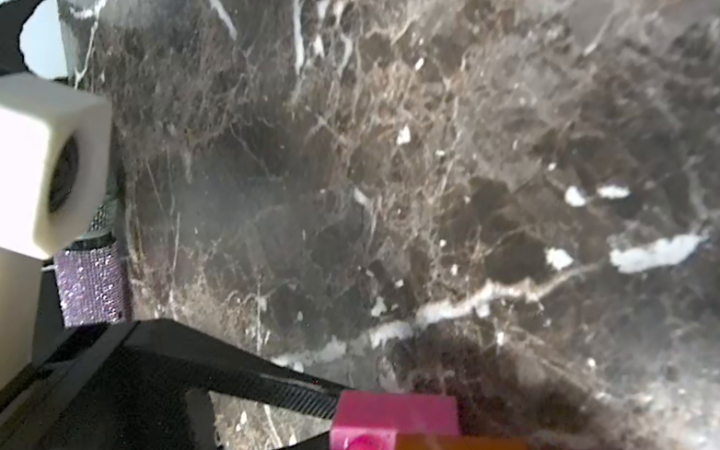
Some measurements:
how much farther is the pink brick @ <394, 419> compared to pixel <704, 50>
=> The gap is 5.1 centimeters.
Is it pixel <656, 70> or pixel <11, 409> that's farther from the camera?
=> Pixel <11, 409> is the more distant one.
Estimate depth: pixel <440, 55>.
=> Maybe 15.6 centimeters.
